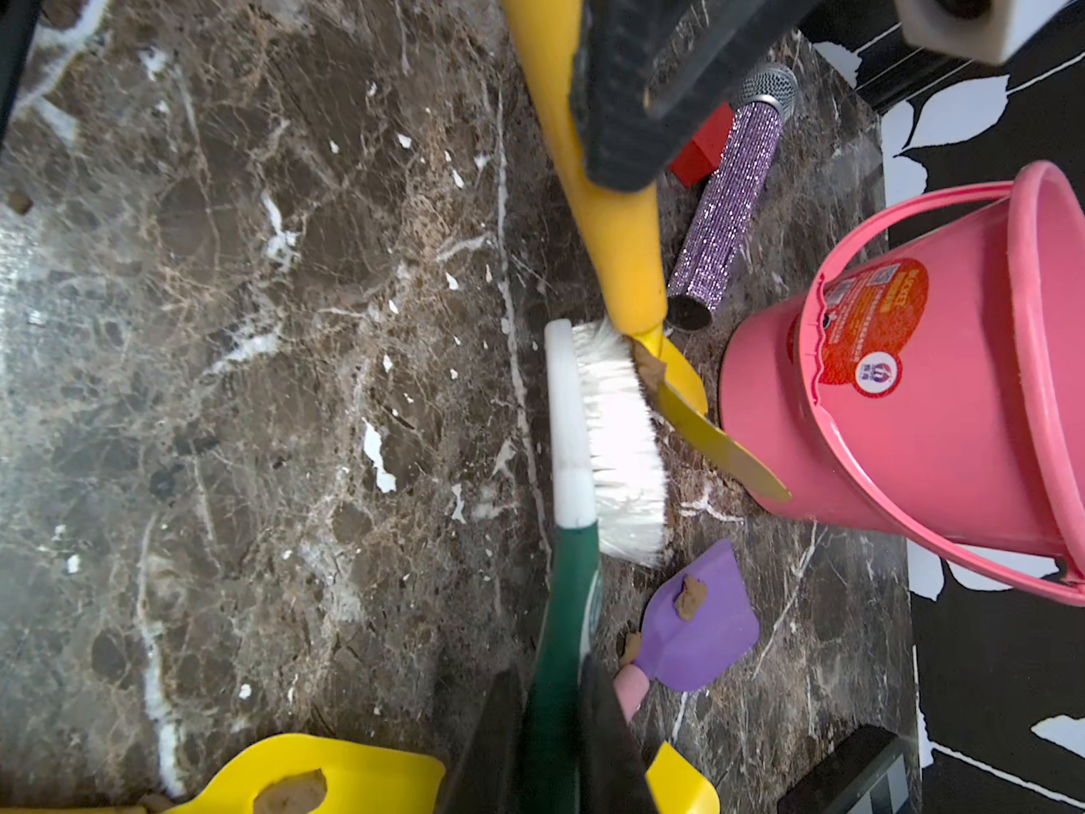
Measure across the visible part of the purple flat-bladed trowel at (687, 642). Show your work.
Actual size: about 6.7 cm
Edges: (652, 597), (715, 678)
Apparent size = sqrt((715 - 652)^2 + (678 - 597)^2) = 103 px
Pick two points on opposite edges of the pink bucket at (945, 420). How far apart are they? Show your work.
Actual size: about 20.1 cm
Edges: (878, 214), (967, 568)
Apparent size = sqrt((967 - 878)^2 + (568 - 214)^2) = 365 px
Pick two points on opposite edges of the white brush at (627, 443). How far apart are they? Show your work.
Actual size: about 1.8 cm
Edges: (590, 449), (655, 440)
Apparent size = sqrt((655 - 590)^2 + (449 - 440)^2) = 66 px
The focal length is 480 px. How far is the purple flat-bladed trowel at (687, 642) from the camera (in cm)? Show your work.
Depth = focal length * actual size / apparent size = 480 * 6.7 / 103 = 31.2 cm
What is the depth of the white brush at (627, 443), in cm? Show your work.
Depth = focal length * actual size / apparent size = 480 * 1.8 / 66 = 13.1 cm
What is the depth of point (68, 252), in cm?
16.9
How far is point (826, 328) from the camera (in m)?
0.291
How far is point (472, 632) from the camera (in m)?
0.236
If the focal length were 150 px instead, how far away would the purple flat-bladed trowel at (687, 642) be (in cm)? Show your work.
Depth = focal length * actual size / apparent size = 150 * 6.7 / 103 = 9.8 cm
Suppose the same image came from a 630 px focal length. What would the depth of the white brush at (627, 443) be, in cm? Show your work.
Depth = focal length * actual size / apparent size = 630 * 1.8 / 66 = 17.2 cm
